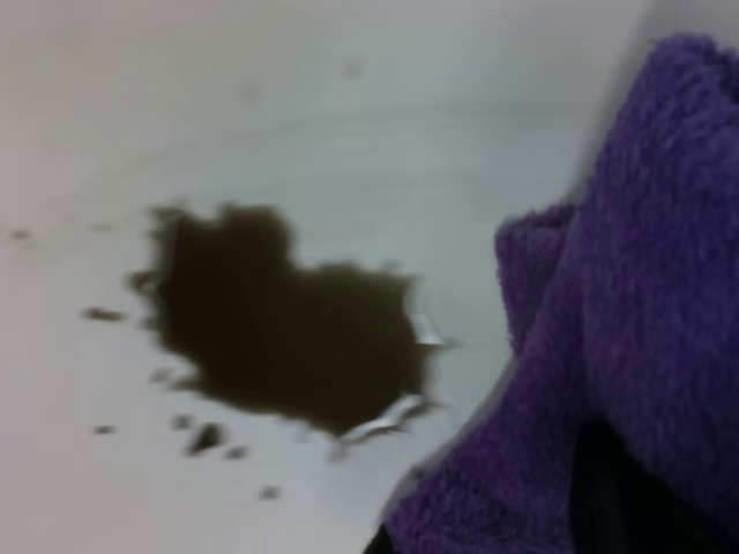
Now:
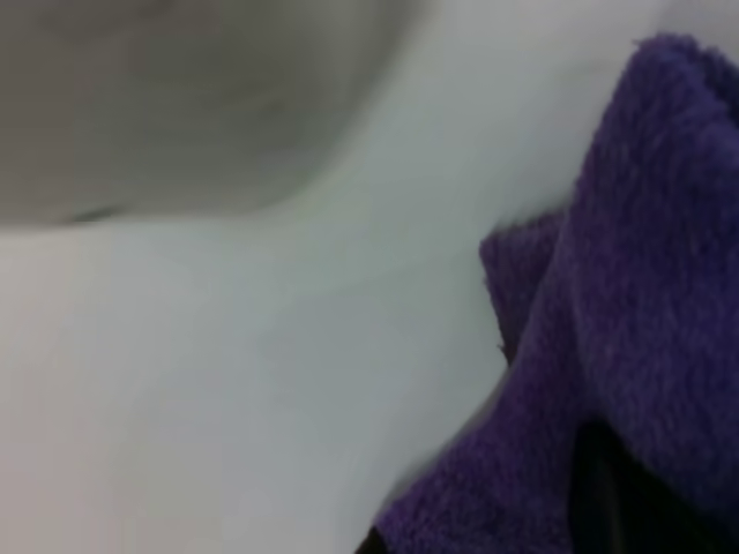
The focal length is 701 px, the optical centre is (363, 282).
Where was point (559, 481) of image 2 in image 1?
moved
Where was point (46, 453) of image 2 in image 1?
out of view
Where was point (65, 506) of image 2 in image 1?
out of view
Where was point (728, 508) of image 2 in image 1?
on the gripper
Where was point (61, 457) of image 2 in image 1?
out of view
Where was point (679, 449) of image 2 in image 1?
on the gripper
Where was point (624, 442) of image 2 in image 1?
on the gripper
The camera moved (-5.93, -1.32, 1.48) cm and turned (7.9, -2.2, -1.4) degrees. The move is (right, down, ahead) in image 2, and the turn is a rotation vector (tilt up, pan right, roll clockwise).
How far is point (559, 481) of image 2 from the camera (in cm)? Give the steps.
Match in image 1: it moved, so can't triangulate
Depth by eye ~ 12.6 cm
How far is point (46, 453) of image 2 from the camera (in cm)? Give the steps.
Match in image 1: out of view, so can't triangulate
Depth by eye ~ 18.0 cm
